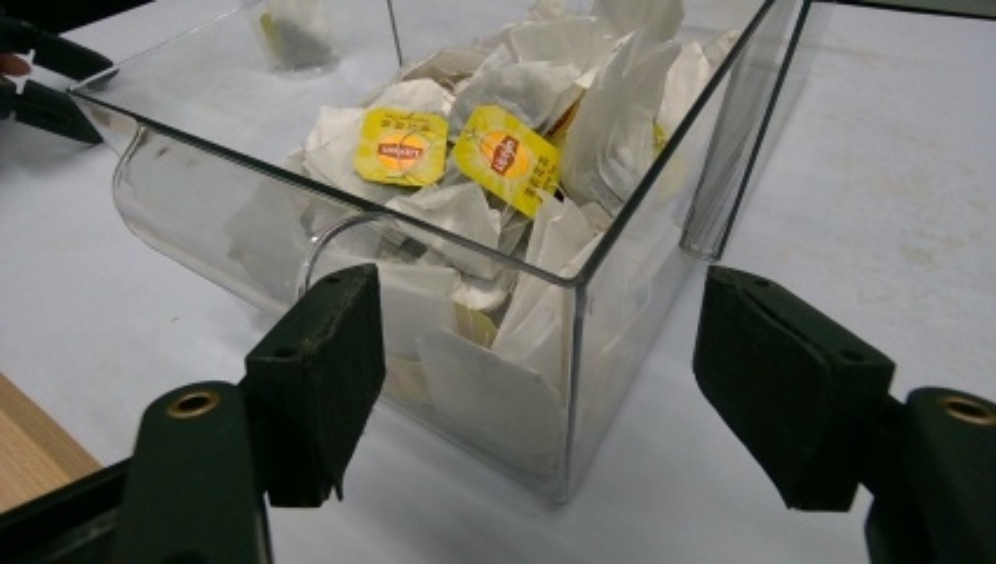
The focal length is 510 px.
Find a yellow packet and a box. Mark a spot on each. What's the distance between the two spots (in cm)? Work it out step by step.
Yellow packet: pixel (506, 158), depth: about 15.0 cm
Box: pixel (527, 393), depth: about 11.0 cm
Gap across the image: about 6.0 cm
Depth gap = 15.0 - 11.0 = 4.0 cm
Distance = sqrt(gap across the image^2 + depth gap^2) = sqrt(6.0^2 + 4.0^2) = 7.2 cm
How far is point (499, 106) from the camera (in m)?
0.161
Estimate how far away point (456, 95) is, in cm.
17.2
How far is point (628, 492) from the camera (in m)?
0.147
